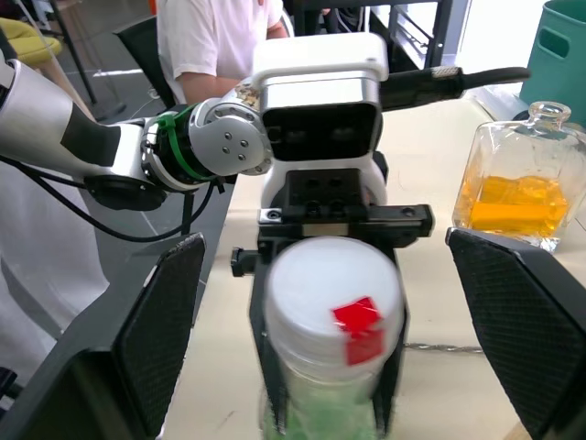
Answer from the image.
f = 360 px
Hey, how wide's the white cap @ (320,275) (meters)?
0.035

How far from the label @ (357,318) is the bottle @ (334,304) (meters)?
0.006

